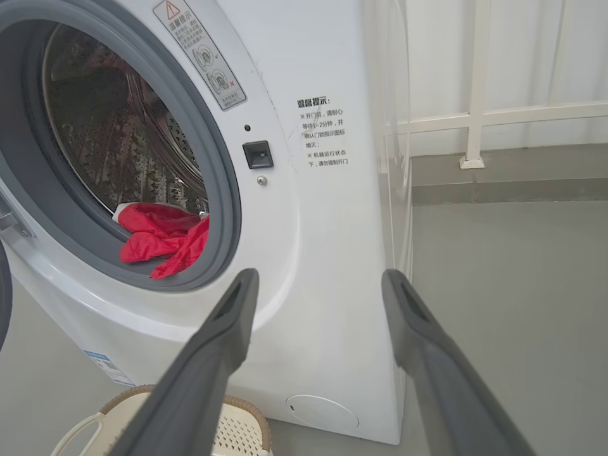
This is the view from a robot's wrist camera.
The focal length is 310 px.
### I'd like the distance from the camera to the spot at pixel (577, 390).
about 427 millimetres

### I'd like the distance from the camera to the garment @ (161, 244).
about 408 millimetres

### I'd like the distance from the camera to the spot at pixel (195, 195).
about 623 millimetres

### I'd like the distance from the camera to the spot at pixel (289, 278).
about 282 millimetres

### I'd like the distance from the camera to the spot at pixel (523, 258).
about 672 millimetres

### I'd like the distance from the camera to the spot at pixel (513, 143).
about 903 millimetres

